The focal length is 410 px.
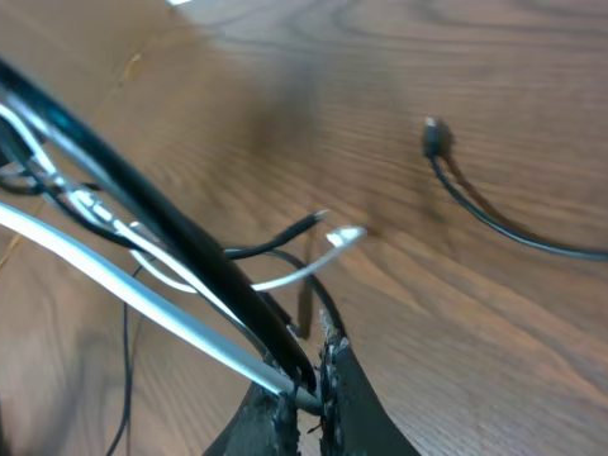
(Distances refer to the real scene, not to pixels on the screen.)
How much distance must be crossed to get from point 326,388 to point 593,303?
7.03 inches

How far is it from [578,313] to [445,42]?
0.23 m

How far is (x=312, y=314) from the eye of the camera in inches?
11.55

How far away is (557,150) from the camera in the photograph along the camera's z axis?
23.4cm

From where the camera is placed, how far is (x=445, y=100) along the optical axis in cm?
30.2

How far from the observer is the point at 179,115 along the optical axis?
1.972 feet

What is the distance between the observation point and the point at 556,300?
203 millimetres

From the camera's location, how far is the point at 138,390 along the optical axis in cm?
38.2

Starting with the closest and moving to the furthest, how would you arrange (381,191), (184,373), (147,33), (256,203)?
(381,191), (184,373), (256,203), (147,33)

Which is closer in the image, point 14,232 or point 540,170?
point 540,170

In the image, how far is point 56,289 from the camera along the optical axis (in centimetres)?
60.8

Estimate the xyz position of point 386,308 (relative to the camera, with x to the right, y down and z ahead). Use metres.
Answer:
(0.052, 0.051, 0.259)

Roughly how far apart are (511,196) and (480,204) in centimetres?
1.7

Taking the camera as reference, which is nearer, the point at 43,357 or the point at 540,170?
the point at 540,170

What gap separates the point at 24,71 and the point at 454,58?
819 mm

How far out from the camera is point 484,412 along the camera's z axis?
202 millimetres

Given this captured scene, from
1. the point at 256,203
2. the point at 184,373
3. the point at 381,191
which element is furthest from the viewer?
the point at 256,203

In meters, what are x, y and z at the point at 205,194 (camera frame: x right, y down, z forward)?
(-0.109, -0.037, 0.457)

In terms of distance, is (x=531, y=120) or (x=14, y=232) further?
(x=14, y=232)

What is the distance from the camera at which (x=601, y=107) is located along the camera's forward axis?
0.23m

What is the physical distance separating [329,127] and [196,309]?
0.684 ft

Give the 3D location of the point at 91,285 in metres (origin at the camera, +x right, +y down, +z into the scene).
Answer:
(-0.280, 0.076, 0.540)

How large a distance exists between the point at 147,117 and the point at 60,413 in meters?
0.45
